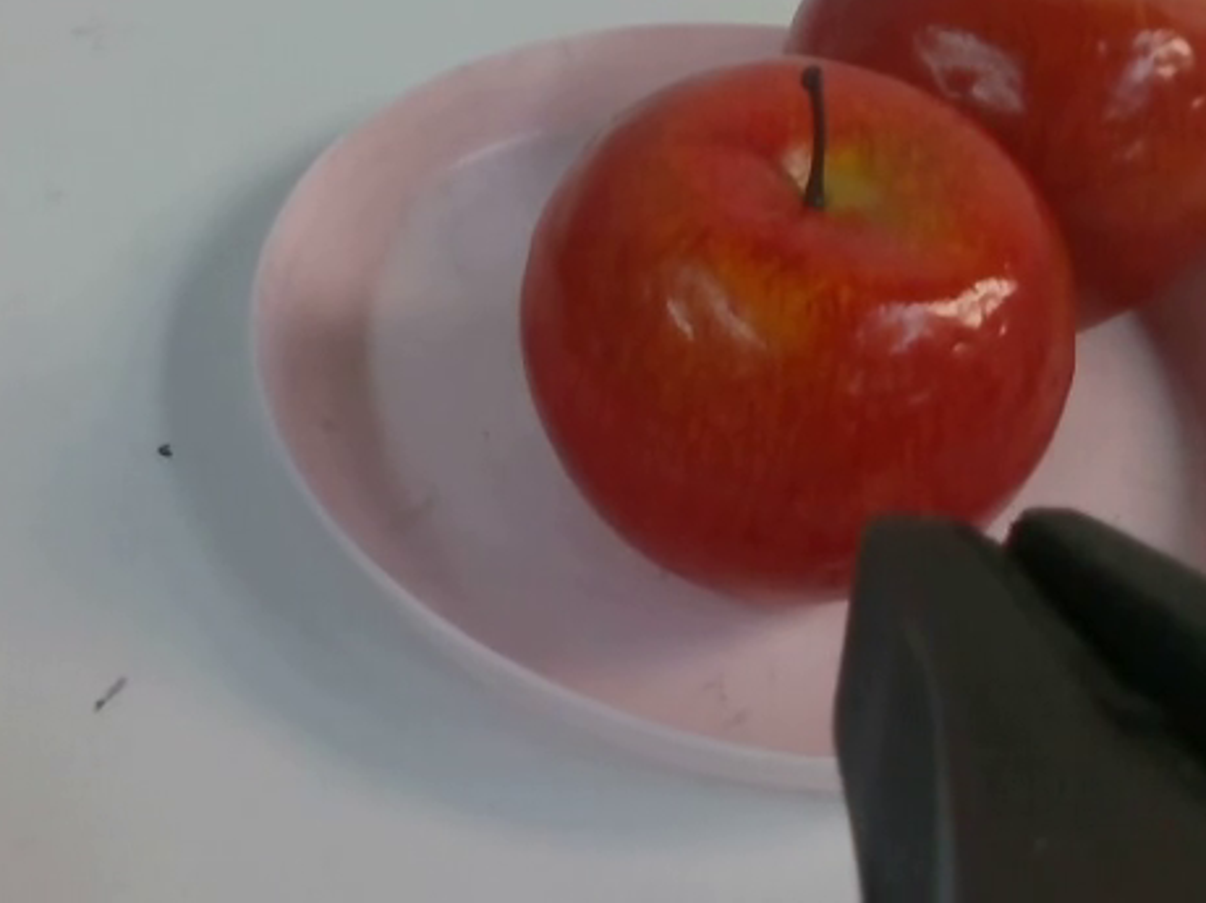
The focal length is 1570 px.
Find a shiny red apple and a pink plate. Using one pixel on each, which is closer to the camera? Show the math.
Shiny red apple: at (799, 315), depth ≈ 20.0 cm
Pink plate: at (393, 255), depth ≈ 31.0 cm
Compare the depths: 20.0 < 31.0
Closer to the camera: shiny red apple
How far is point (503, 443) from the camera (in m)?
0.276
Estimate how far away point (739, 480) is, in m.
0.206
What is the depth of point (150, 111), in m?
0.356
